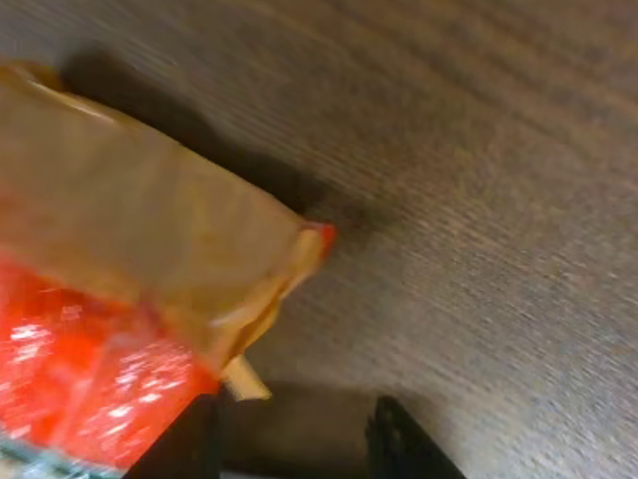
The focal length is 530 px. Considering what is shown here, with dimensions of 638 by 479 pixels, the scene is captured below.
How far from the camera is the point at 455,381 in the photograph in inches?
5.23

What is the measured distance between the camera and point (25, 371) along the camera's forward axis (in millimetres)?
107

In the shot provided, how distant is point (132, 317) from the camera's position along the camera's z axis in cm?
10.6

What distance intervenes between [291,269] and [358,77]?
0.047 metres

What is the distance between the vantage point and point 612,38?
11.4 centimetres

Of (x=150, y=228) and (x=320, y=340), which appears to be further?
(x=320, y=340)

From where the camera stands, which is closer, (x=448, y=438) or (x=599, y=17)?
(x=599, y=17)

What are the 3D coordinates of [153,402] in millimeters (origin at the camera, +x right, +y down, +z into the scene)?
(-36, 35, 113)

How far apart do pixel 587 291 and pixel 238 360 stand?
8.1 cm

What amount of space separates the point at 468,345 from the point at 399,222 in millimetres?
34

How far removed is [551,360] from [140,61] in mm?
124

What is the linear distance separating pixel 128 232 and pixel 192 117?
0.123 feet

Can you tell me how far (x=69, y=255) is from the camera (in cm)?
10.4

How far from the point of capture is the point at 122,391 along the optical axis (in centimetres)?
11.0

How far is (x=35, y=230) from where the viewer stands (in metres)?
0.105

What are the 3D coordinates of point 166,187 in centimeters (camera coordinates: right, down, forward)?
(-3.3, -1.1, 11.2)

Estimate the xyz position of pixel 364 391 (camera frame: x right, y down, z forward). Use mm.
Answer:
(11, 38, 137)

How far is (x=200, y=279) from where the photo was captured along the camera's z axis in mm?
109

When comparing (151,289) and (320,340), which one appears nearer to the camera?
(151,289)

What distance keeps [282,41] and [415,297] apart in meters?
0.069

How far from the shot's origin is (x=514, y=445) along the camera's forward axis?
13.4cm
